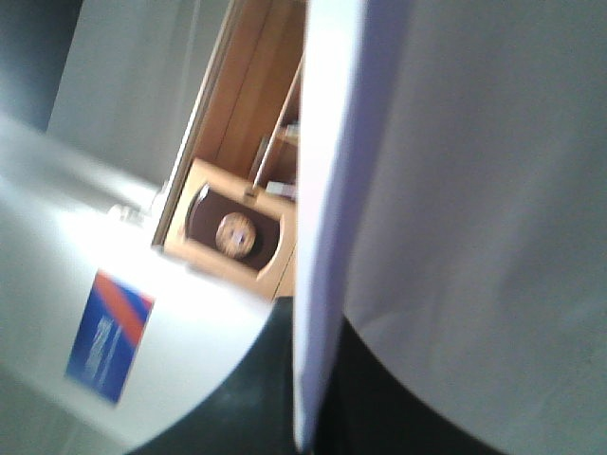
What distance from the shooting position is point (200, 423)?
2.55 inches

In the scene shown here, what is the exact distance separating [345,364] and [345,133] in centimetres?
4.4

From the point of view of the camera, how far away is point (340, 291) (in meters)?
0.073

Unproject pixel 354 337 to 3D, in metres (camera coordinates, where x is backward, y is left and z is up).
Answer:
(-0.097, -0.011, -0.026)

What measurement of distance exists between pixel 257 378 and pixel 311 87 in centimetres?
8.9

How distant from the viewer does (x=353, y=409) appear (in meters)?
0.064

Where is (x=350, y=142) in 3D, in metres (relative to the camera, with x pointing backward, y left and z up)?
(-0.086, -0.009, 0.013)

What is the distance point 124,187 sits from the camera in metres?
2.277

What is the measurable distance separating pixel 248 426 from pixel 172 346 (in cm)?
211.9

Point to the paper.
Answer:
(455, 190)

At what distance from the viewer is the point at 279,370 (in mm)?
73

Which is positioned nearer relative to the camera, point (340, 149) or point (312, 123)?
point (340, 149)

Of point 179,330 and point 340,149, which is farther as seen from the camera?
point 179,330

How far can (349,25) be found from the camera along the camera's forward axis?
0.072 m

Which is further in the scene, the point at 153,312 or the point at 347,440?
the point at 153,312

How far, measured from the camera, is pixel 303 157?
10.1cm

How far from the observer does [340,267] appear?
0.074 metres
